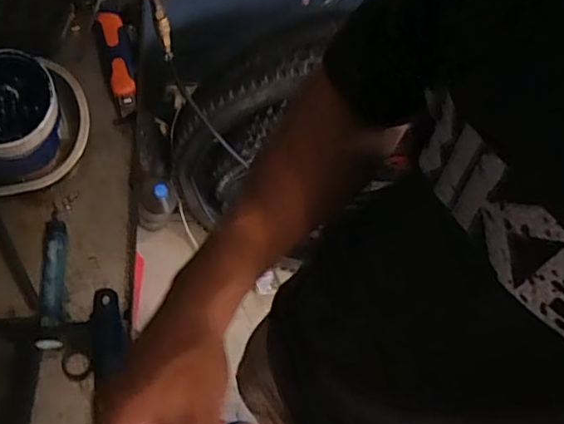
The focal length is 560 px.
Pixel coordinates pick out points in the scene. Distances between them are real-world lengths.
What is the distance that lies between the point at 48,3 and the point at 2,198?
25.0 centimetres

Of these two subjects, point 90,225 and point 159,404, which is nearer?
point 159,404

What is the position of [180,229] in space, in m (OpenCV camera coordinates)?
(-0.270, 0.047, 1.441)

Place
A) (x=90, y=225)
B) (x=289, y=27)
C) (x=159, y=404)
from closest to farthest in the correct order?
(x=159, y=404) < (x=90, y=225) < (x=289, y=27)

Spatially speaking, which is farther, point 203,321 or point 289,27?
point 289,27

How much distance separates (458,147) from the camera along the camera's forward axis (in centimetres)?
25.7

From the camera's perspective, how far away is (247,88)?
1.027 meters

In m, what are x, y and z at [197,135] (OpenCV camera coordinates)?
(-0.179, -0.159, 1.137)

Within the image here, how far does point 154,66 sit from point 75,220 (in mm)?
787

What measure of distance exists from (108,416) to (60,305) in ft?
0.612

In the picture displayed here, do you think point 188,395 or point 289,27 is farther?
point 289,27

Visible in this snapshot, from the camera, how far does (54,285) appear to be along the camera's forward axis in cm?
48.7

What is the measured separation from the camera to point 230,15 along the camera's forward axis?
1.099 m

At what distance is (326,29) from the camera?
1119 millimetres

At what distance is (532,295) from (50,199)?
1.473 feet

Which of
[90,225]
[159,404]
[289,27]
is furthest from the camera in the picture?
[289,27]

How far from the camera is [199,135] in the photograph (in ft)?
3.750

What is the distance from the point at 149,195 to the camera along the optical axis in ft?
3.909

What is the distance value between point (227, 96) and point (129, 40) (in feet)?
1.333

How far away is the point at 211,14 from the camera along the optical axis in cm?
108.7

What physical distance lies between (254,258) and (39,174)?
0.961 feet

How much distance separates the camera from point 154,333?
36.0cm

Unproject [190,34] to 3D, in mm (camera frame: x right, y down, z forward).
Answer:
(-187, -360, 1096)
